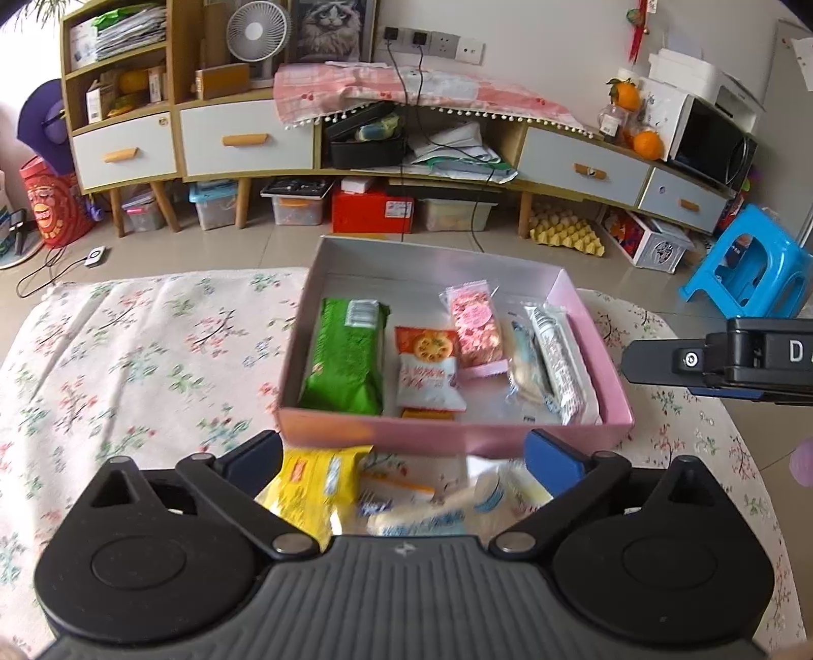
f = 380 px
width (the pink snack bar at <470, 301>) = 3.5 centimetres.
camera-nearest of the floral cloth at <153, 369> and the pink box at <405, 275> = The floral cloth.
